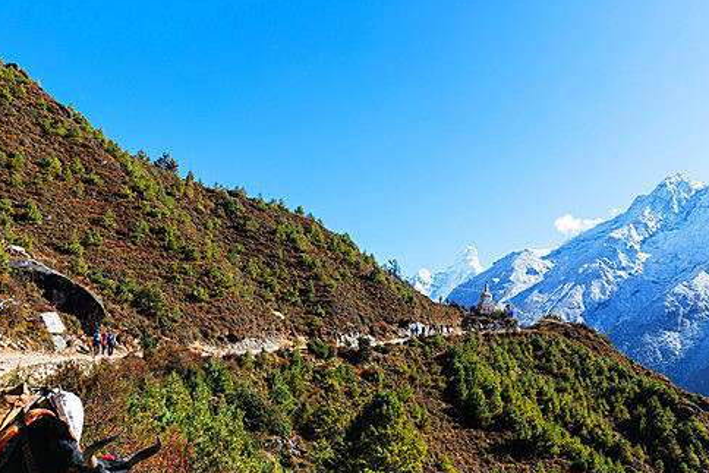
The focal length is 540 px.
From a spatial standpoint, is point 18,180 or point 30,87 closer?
point 18,180

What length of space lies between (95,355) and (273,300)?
13872mm

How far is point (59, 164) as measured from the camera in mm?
36372

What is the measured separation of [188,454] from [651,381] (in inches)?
1596

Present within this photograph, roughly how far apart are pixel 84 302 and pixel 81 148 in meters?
19.6

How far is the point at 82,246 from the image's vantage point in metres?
30.8

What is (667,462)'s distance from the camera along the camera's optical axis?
3056 centimetres

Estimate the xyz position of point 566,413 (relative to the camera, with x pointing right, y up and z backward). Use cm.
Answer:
(1306, -1104, -3099)

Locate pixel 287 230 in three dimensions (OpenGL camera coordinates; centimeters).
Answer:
(-527, 6, -4489)

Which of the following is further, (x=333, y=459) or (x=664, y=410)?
(x=664, y=410)

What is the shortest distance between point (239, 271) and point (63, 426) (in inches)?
1278

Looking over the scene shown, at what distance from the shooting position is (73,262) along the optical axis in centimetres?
2855

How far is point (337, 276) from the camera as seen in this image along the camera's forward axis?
136 feet

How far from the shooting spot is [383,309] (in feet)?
130

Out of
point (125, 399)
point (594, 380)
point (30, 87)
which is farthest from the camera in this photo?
point (30, 87)

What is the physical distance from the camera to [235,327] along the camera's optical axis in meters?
29.7

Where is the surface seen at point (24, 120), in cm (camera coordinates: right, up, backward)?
(-2268, 755, -4005)

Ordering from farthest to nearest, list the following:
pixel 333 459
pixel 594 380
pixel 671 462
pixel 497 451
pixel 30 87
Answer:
pixel 30 87 → pixel 594 380 → pixel 671 462 → pixel 497 451 → pixel 333 459

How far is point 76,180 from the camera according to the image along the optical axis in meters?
36.7

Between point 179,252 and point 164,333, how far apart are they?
30.7 ft

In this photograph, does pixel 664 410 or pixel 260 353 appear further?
pixel 664 410

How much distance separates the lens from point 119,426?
316 inches

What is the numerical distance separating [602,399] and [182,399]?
3267 centimetres
